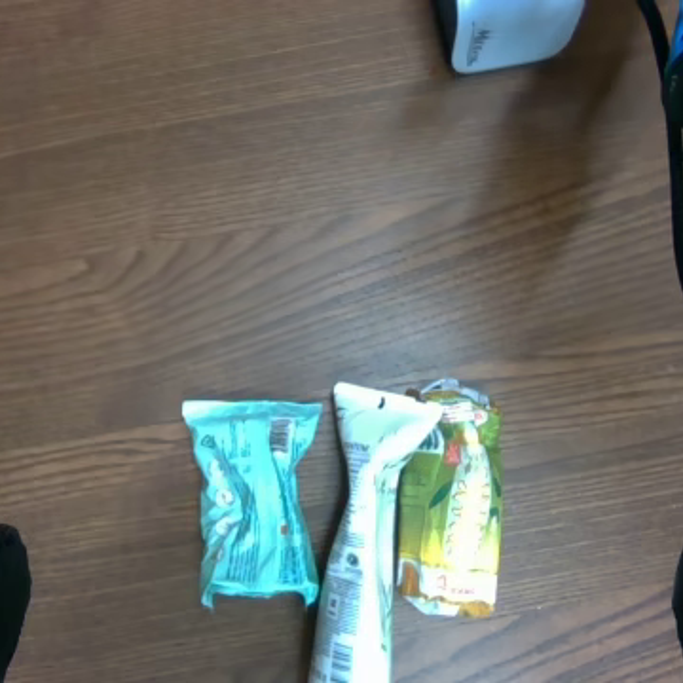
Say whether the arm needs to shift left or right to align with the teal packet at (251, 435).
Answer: left
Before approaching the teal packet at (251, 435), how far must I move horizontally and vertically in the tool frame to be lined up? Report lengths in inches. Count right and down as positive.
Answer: (-2.1, 5.7)
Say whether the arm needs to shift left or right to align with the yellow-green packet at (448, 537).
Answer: right
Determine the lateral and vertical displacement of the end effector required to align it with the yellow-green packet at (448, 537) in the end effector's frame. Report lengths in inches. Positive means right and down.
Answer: (2.5, 7.4)
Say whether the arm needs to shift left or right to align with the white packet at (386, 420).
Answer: right
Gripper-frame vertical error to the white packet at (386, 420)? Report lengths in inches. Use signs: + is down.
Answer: 5.1
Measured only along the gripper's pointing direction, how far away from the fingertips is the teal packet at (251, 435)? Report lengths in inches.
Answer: 9.6
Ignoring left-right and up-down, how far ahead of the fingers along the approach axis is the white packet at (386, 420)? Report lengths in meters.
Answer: 0.237
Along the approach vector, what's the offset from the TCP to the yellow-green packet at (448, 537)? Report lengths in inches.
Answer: 8.0
